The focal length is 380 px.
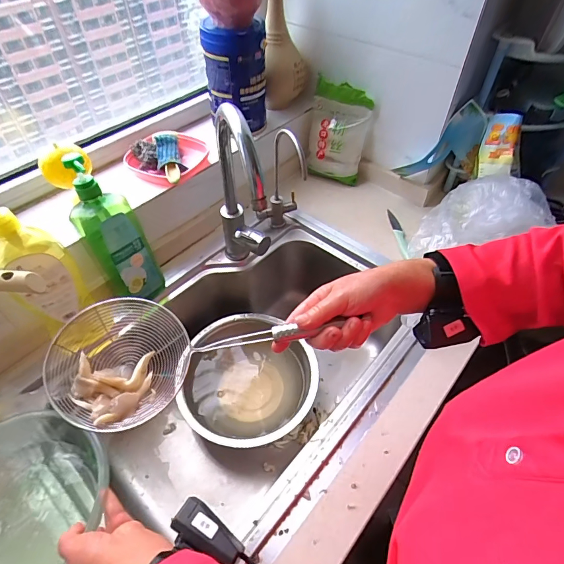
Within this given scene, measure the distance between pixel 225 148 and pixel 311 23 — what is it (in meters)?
0.459

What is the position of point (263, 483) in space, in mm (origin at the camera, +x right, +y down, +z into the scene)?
(-34, 379, 713)

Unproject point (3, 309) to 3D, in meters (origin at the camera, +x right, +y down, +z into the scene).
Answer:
(-0.445, 0.044, 0.605)

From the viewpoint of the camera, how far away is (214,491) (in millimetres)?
711

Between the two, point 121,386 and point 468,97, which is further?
point 468,97

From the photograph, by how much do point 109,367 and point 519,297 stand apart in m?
0.466

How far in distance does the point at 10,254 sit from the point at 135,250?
0.173m

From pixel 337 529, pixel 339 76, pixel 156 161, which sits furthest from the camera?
pixel 339 76

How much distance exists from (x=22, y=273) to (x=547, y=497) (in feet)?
1.849

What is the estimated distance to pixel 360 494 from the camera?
0.519 m

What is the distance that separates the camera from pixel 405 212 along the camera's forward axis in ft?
2.872

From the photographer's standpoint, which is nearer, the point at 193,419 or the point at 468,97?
the point at 193,419

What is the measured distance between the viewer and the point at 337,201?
3.008 feet

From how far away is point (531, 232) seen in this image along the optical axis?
40.8 centimetres

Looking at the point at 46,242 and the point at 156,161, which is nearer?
the point at 46,242

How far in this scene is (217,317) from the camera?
2.718 ft

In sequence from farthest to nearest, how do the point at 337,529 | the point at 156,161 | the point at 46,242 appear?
the point at 156,161, the point at 46,242, the point at 337,529

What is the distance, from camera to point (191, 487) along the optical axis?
71.4 cm

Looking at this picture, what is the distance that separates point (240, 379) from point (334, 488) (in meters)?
0.320

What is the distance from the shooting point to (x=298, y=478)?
0.530 meters

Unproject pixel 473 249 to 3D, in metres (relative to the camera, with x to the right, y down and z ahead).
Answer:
(0.212, -0.036, 0.419)

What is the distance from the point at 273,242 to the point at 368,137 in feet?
1.120

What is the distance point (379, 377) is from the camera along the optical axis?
2.061 feet
